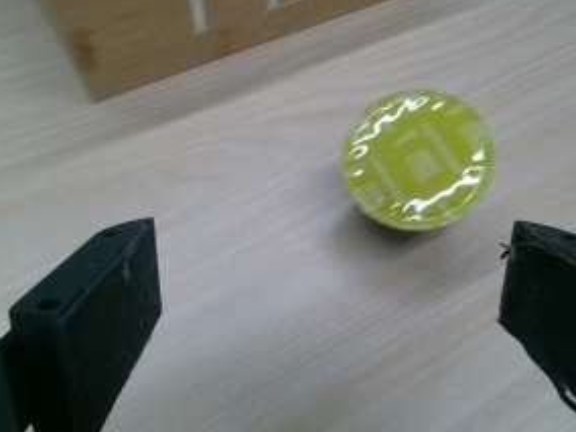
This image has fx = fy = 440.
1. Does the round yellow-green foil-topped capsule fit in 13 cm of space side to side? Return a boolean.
True
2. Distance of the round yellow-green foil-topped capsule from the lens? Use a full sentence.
The depth at the round yellow-green foil-topped capsule is 16 cm.
